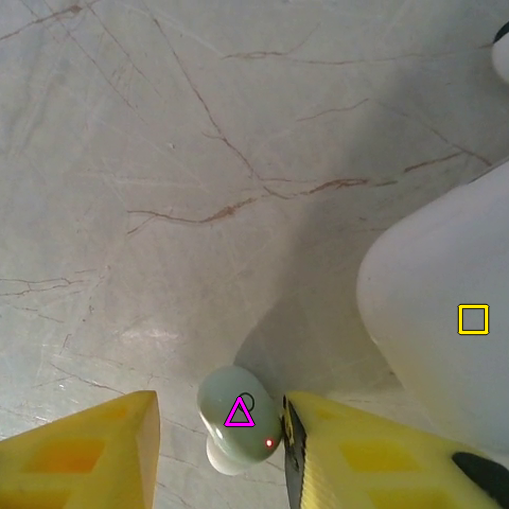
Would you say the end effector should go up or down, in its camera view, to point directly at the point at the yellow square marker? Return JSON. {"value": "up"}
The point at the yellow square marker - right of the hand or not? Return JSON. {"value": true}
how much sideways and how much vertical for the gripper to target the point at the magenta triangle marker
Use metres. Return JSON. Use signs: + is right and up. {"right_m": 0.004, "up_m": 0.001}
